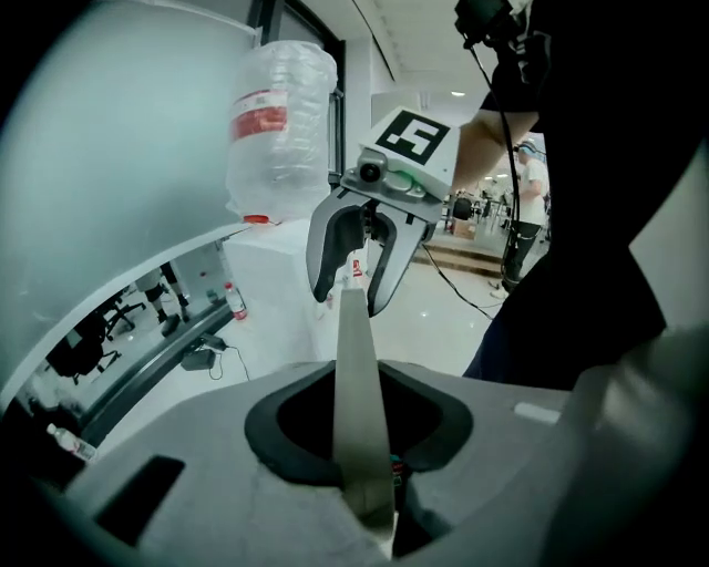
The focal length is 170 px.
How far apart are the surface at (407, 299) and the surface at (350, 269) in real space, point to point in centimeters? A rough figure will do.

110 centimeters

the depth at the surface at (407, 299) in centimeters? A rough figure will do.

154 centimeters

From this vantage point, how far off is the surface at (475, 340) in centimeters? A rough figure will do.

106 centimeters

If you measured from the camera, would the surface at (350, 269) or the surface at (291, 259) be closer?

the surface at (291, 259)

